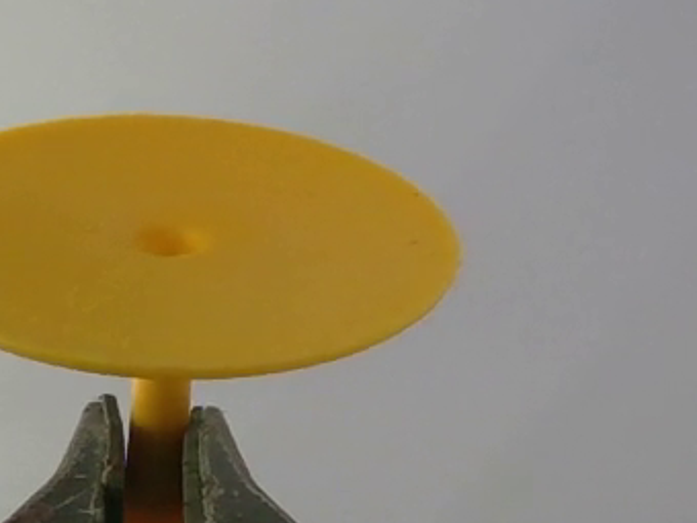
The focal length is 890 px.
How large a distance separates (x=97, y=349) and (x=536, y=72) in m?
0.717

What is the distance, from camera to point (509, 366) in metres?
0.762

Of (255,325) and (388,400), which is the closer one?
(255,325)

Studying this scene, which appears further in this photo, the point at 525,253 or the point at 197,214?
the point at 525,253

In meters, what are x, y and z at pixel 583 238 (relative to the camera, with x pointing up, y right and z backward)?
(0.017, 0.186, -0.768)

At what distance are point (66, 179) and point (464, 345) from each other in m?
0.654

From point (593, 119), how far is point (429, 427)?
285 mm

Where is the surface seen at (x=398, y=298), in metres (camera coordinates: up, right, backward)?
(-0.005, 0.006, -0.110)

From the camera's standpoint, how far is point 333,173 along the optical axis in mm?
135

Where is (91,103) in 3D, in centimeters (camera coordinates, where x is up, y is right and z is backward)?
(13.9, -22.5, -75.6)

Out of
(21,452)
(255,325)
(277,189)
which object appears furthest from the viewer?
(21,452)

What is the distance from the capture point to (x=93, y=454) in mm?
111

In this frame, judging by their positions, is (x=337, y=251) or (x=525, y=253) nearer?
(x=337, y=251)

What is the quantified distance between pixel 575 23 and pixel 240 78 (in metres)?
0.276

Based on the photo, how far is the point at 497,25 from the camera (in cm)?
77.2

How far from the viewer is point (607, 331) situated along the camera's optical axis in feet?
2.515

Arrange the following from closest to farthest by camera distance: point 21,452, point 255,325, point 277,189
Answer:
point 255,325, point 277,189, point 21,452

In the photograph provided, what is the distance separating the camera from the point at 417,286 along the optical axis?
4.42 inches

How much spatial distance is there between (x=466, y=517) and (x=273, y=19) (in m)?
0.449

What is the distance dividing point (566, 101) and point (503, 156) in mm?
67

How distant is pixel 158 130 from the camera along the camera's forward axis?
14.3 cm

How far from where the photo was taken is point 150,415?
0.125 metres

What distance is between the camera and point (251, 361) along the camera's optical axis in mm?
98
